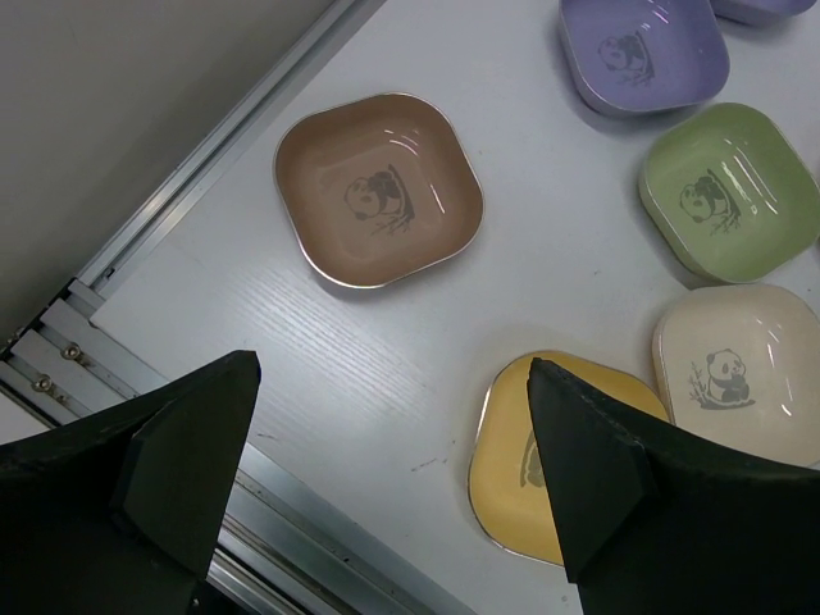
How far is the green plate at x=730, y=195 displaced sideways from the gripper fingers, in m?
0.292 to the right

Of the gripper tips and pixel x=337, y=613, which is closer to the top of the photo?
the gripper tips

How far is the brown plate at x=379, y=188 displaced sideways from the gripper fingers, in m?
0.021 to the left

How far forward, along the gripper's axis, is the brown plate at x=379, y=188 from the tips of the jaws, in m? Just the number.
0.254

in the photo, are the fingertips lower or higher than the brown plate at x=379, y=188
lower

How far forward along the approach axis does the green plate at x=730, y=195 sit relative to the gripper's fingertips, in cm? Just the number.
28.6

